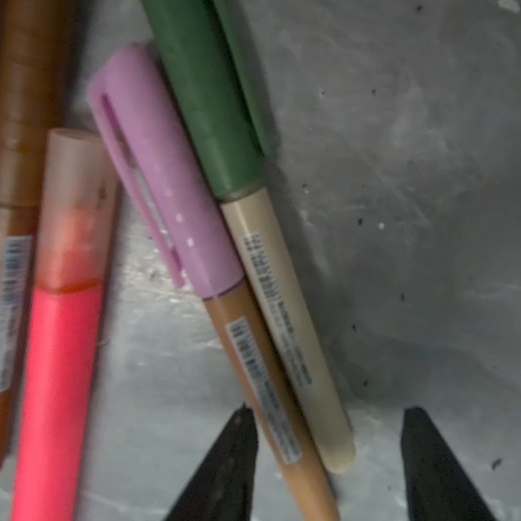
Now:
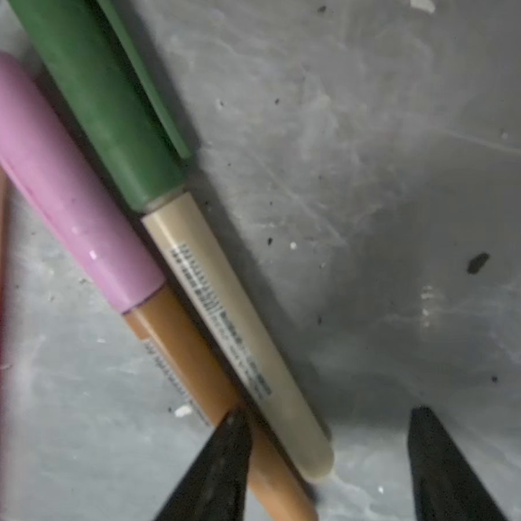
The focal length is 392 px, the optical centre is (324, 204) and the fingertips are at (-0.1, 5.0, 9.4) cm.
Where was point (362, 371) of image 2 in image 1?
[439, 346]
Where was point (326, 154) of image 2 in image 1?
[416, 141]
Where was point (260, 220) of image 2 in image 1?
[352, 202]
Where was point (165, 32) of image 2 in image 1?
[276, 27]
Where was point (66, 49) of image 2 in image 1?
[183, 43]
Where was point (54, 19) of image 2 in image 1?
[178, 14]
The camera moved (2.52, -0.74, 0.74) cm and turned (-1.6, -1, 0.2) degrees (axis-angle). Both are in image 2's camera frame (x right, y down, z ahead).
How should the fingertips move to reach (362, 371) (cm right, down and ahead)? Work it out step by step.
In image 1: (439, 346)
Lens distortion: small
Without the rotation = (439, 346) rotated by (1.6, 1, -0.2) degrees = (446, 334)
Shift in x = 446 - 362 = 84 px
Pixels from centre = 446 - 324 = 122 px
Depth = (focal length × move right - pixels from centre × move ahead) / shift = (392 × 2.52 - 122 × 0.74) / 84 = (987.84 - 90.28) / 84 = 897.56 / 84 = 10.7 cm
Right of the camera ≈ 1.0 cm
Down from the camera ≈ 4.3 cm
Offset = (right, down, depth) - fingertips = (1.0, 4.3, 10.7) - (-0.1, 5.0, 9.4) = (1.1, -0.7, 1.3) cm
Between the fingers? maybe
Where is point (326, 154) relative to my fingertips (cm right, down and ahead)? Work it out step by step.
In image 1: (416, 141)
Lens distortion: small
Without the rotation = (416, 141) rotated by (1.6, 1, -0.2) degrees = (423, 129)
Shift in x = 423 - 326 = 97 px
Pixels from centre = 423 - 324 = 99 px
Depth = (focal length × move right - pixels from centre × move ahead) / shift = (392 × 2.52 - 99 × 0.74) / 97 = (987.84 - 73.26) / 97 = 914.58 / 97 = 9.4 cm
Right of the camera = (x - centre x) × depth / focal length = (326 - 324) × 9.4 / 392 = 0.0 cm
Down from the camera = (y - centre y) × depth / focal length = (154 - 204) × 9.4 / 392 = -1.2 cm
Offset = (right, down, depth) - fingertips = (0.0, -1.2, 9.4) - (-0.1, 5.0, 9.4) = (0.1, -6.2, 0.0) cm
Between the fingers? no
